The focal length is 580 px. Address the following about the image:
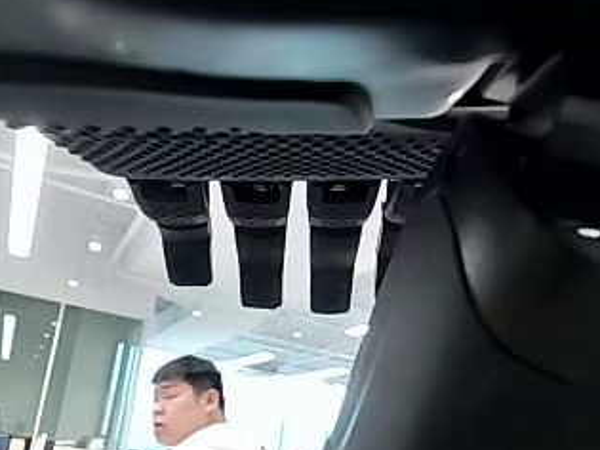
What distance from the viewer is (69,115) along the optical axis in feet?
0.22

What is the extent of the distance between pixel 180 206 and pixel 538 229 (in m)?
0.10

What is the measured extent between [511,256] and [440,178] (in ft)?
0.05

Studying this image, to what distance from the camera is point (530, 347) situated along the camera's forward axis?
5.3 centimetres

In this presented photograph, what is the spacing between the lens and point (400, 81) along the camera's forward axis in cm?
6.2

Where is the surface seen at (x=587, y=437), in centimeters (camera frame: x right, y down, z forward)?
(2.8, 2.0, 5.4)

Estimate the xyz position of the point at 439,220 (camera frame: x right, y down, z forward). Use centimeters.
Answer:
(1.5, 0.0, 6.2)

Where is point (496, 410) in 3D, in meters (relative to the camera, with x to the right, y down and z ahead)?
(0.019, 0.018, 0.056)

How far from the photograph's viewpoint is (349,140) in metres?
0.08

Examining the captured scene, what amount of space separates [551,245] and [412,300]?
0.02 metres

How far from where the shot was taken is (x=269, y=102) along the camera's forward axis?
2.57 inches

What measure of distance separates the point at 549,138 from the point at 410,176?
34mm

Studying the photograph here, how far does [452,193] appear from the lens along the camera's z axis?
6.2 cm

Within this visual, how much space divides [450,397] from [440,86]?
0.107 ft

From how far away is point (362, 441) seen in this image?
0.07 m

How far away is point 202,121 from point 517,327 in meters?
0.04

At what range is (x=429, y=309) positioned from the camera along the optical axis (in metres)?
0.06

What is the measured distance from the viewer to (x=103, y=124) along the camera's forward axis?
7.0 centimetres
